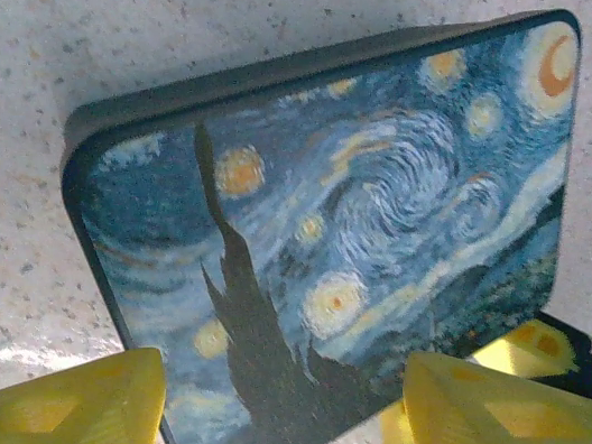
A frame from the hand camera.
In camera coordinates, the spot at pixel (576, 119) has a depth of 29.4 cm.
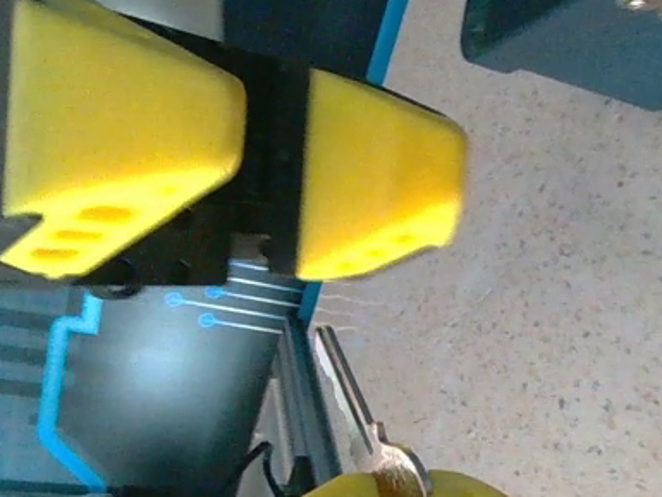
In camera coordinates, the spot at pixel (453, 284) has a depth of 36.6 cm.
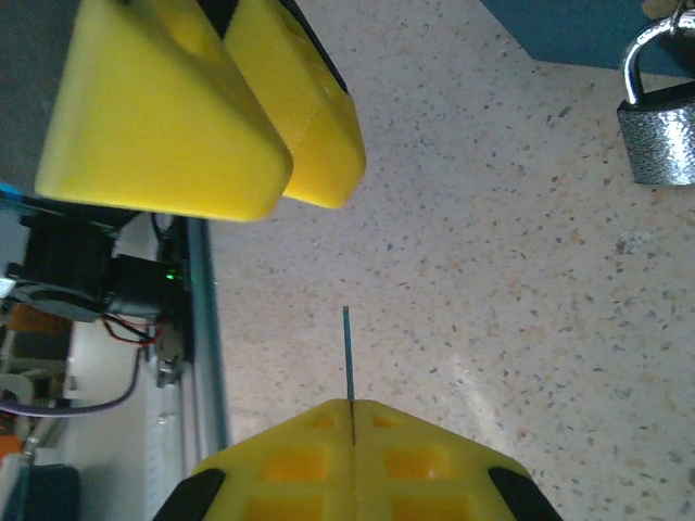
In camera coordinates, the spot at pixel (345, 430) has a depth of 7.5 cm.
